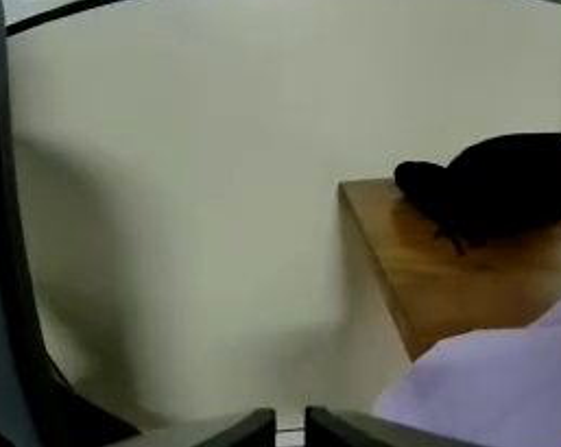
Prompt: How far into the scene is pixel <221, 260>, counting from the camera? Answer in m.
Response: ~0.484 m.

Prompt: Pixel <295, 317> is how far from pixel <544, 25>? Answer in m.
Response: ~0.581 m.

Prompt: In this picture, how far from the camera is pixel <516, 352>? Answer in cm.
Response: ~16.5 cm.

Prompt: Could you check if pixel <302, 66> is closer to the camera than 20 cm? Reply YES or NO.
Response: NO.

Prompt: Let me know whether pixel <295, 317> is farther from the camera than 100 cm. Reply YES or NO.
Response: NO.

